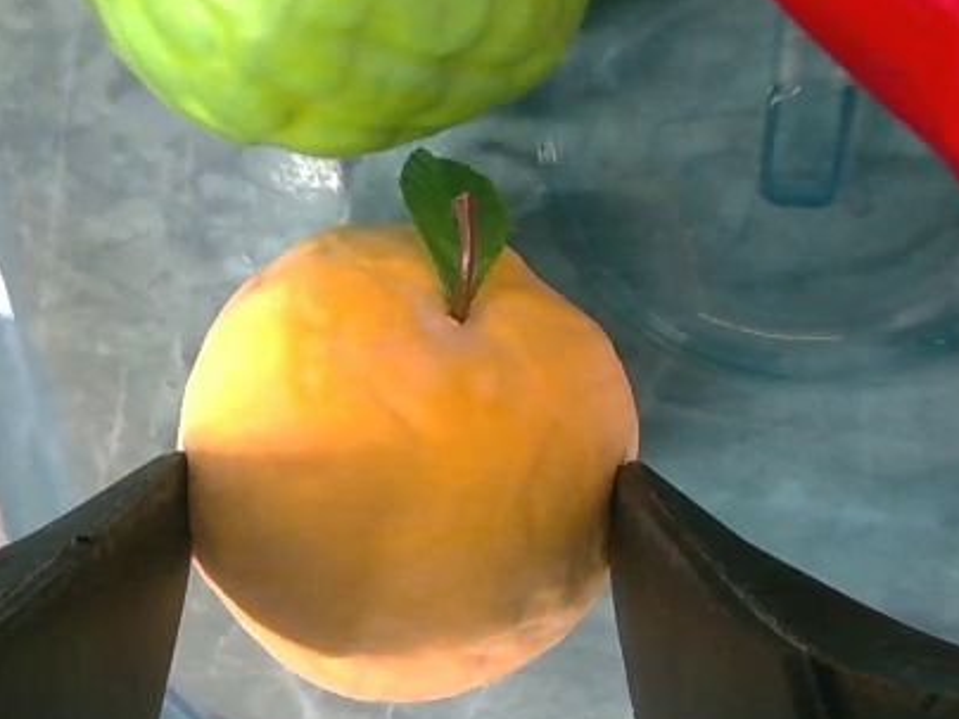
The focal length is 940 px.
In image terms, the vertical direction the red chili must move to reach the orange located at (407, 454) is down.
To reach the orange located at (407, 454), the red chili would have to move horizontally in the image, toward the left.
